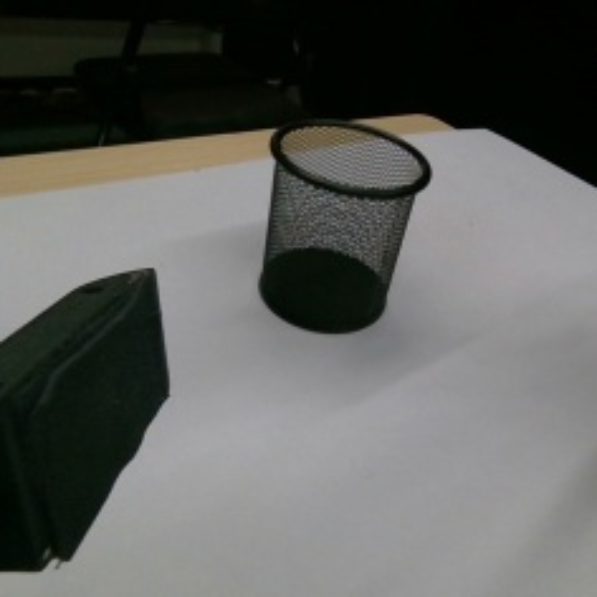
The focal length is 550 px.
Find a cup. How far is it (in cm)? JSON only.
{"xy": [332, 254], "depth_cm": 29.8}
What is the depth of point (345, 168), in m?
0.348
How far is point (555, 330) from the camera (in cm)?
38.7
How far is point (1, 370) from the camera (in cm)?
6.3
